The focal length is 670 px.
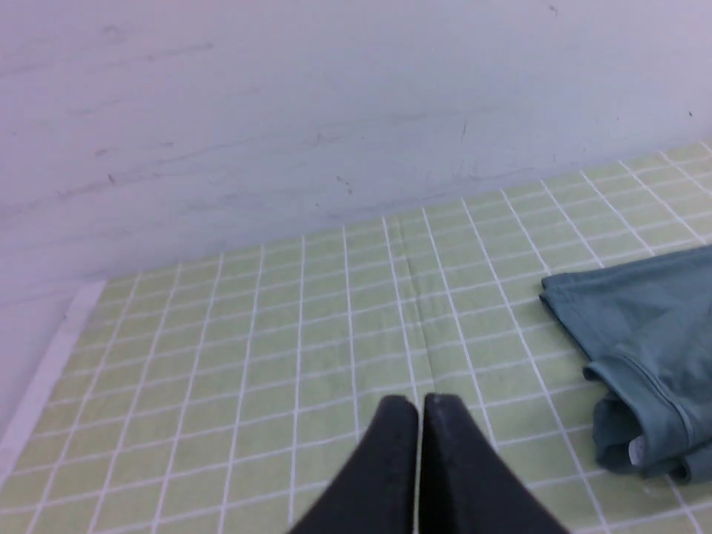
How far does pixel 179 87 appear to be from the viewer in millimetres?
662

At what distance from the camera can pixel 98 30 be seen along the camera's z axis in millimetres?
624

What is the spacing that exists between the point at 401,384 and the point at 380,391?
0.017 meters

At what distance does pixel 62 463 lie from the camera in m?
0.535

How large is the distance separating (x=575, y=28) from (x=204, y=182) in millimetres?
417

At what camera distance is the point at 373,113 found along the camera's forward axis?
0.701m

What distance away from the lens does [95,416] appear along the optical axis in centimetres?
57.7

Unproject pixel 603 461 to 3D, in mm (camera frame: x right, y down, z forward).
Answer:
(157, 124, 415)

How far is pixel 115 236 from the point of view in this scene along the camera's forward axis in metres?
0.748

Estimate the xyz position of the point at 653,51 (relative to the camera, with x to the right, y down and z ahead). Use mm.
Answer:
(317, -230, 698)

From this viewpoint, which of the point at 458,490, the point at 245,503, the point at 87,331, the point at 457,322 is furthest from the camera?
the point at 87,331

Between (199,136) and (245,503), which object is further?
(199,136)

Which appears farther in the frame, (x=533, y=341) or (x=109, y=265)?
(x=109, y=265)

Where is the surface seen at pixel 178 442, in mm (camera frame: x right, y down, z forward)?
(-136, 136, 529)

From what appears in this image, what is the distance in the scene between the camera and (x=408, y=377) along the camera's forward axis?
533 millimetres

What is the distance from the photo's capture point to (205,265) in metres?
0.769

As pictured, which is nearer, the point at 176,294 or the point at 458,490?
the point at 458,490

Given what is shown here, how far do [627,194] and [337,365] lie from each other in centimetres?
36.4

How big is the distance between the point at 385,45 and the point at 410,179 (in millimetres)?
154

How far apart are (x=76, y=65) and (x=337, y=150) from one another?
0.255 m

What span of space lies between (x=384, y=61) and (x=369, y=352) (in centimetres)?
29.5

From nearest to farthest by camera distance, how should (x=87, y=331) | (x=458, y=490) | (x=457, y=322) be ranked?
(x=458, y=490) < (x=457, y=322) < (x=87, y=331)

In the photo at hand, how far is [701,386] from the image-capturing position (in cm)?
39.4
